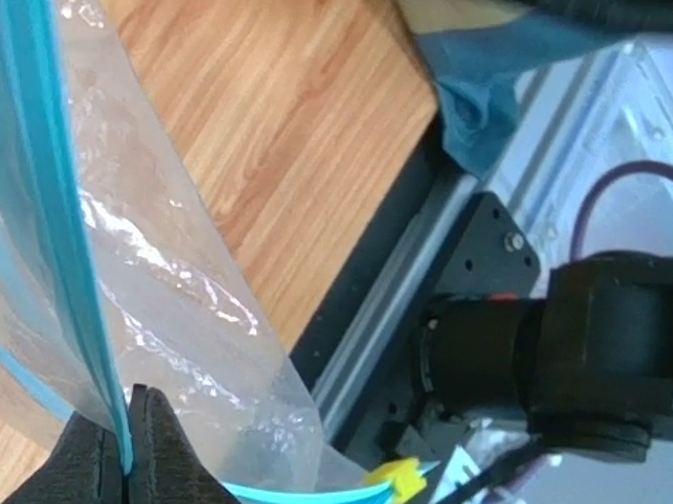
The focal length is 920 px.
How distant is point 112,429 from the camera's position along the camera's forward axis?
115 millimetres

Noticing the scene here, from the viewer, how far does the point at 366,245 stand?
0.506 m

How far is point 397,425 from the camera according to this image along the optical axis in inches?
19.32

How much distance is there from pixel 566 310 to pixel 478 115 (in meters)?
0.172

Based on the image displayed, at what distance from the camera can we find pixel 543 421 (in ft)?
1.443

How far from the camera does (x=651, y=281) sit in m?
0.417

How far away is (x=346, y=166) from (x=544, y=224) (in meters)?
0.170

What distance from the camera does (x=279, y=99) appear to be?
0.460 m

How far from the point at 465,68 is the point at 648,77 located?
0.233m

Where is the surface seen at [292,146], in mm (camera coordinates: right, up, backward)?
(-24, 52, -465)

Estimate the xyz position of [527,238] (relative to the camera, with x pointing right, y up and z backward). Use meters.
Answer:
(0.108, 0.007, -0.584)

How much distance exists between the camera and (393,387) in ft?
1.609

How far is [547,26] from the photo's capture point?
49.3 cm

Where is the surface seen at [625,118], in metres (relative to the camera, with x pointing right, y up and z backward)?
(0.189, 0.090, -0.687)

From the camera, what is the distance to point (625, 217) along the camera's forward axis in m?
0.676
